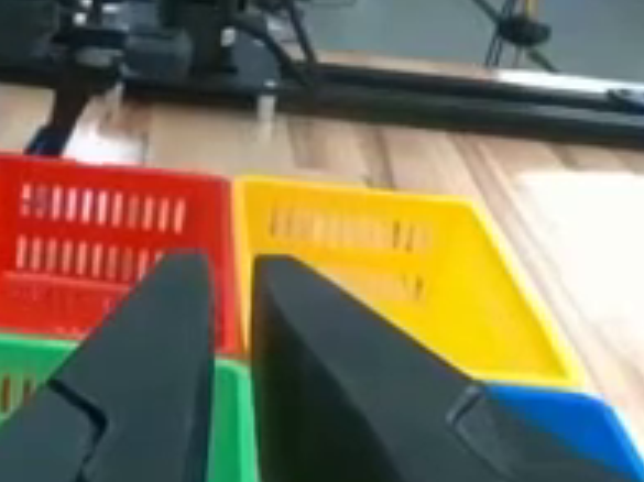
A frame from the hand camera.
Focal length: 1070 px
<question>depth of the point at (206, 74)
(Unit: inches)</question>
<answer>29.6</answer>
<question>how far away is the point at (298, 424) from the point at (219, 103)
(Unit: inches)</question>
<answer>26.7</answer>
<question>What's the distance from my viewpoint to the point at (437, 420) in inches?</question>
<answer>2.9</answer>
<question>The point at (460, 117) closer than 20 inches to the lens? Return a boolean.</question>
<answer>False</answer>
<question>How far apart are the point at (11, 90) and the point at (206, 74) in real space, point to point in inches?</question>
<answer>5.4</answer>
